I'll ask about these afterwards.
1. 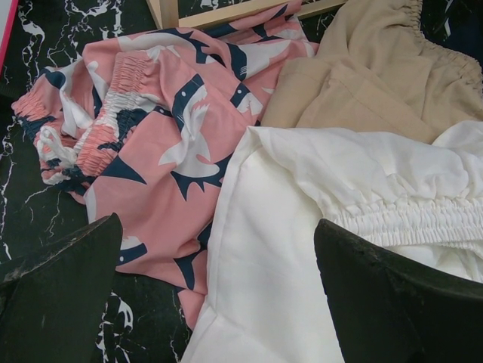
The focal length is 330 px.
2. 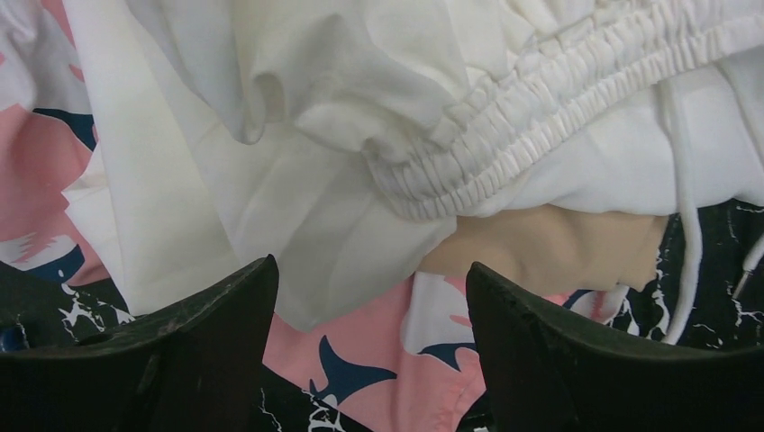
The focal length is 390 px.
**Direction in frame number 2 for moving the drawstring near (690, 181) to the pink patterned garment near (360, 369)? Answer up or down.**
down

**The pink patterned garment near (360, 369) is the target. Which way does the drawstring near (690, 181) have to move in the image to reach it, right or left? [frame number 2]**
left

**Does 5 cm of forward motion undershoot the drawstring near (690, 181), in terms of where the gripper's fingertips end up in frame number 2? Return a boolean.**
false

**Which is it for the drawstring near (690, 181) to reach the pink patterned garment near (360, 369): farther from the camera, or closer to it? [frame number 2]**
farther

